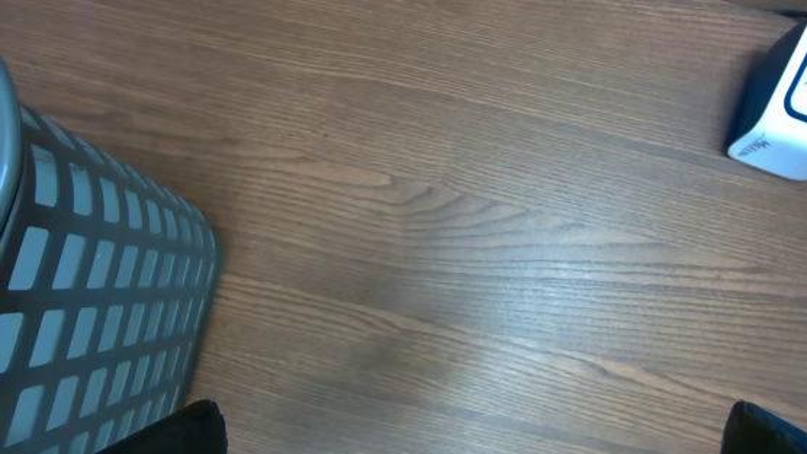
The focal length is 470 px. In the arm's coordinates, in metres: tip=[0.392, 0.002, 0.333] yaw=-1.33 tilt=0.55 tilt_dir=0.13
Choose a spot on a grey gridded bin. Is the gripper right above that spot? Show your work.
Grey gridded bin: pixel (108, 244)
Spot straight below the gripper: (439, 331)
Error right in the image ≈ -0.175 m
Error up in the image ≈ 0.053 m
Image right, in the arm's axes = (cos(yaw), sin(yaw)) = (cos(-1.33), sin(-1.33)) = (0.238, -0.971)
Image up, in the arm's axes = (-sin(yaw), cos(yaw)) = (0.971, 0.238)
Move = error right * image right + error up * image up = -0.175 * (0.238, -0.971) + 0.053 * (0.971, 0.238) = (0.010, 0.183) m
Goal = tip + move = (0.392, 0.002) + (0.010, 0.183) = (0.402, 0.185) m
Length of the move = sqrt(0.010^2 + 0.183^2) = 0.183 m
Lined up (within 0.02 m)? 0.183 >= 0.02, so no
